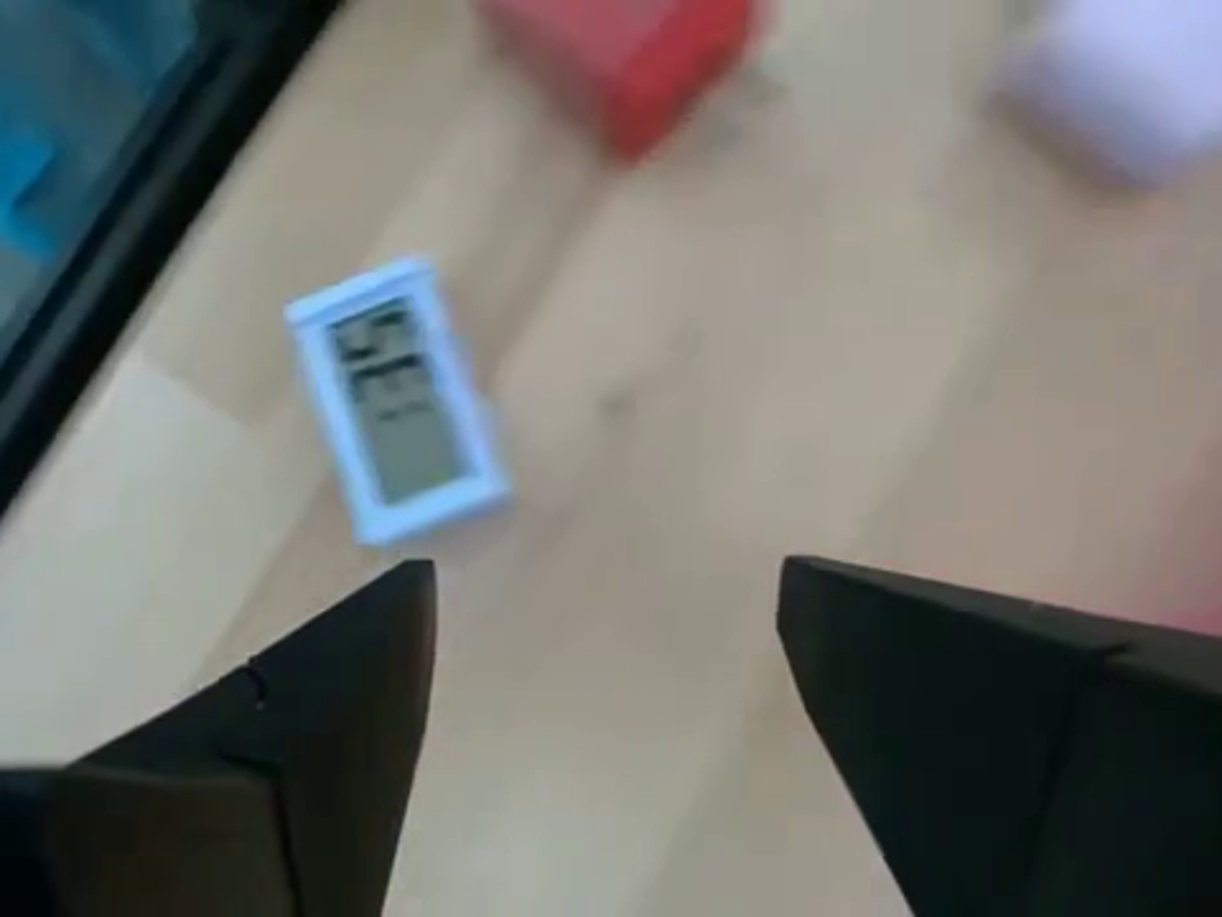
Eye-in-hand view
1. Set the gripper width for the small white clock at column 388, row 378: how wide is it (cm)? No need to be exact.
Roughly 4 centimeters.
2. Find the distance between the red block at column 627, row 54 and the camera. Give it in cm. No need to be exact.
Roughly 19 centimeters.
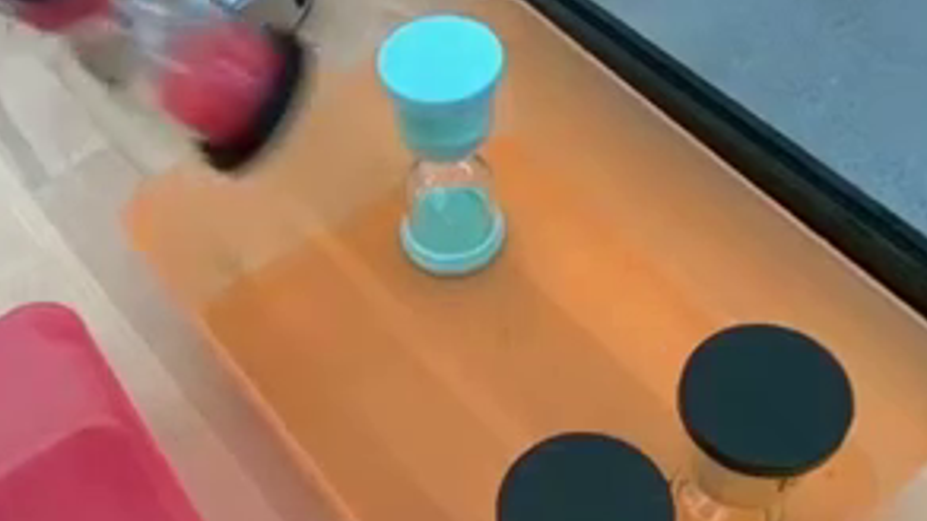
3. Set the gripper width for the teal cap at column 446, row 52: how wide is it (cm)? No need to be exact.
Roughly 4 centimeters.
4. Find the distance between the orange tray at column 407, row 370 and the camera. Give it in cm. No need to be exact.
Roughly 42 centimeters.
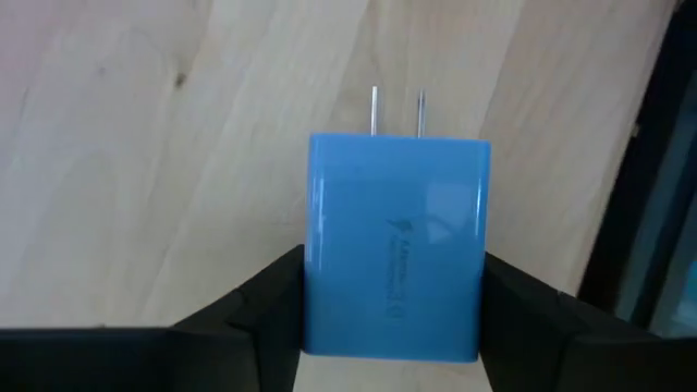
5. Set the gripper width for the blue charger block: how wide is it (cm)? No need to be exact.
Roughly 4 centimeters.
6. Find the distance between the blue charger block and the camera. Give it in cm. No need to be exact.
Roughly 9 centimeters.
